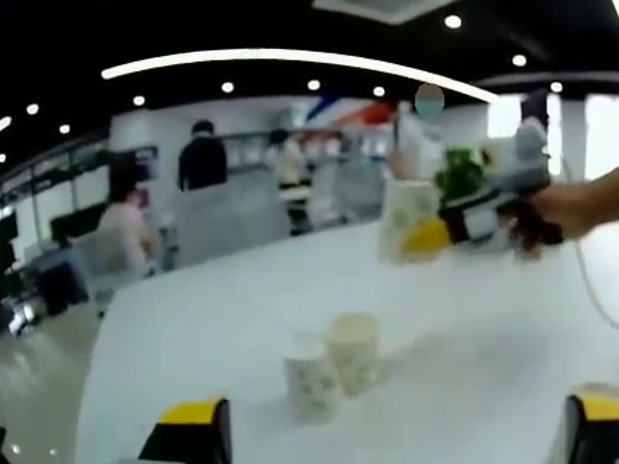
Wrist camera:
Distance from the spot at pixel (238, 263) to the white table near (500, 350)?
800 millimeters or so.

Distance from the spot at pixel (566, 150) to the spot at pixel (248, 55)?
5193 millimeters or so.

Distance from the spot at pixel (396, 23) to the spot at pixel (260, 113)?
3093 millimeters or so.

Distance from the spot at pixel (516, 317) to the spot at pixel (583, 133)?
5355 millimeters or so.

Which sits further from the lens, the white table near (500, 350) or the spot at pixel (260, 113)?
Farther: the spot at pixel (260, 113)

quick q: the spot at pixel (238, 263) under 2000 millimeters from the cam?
Yes.

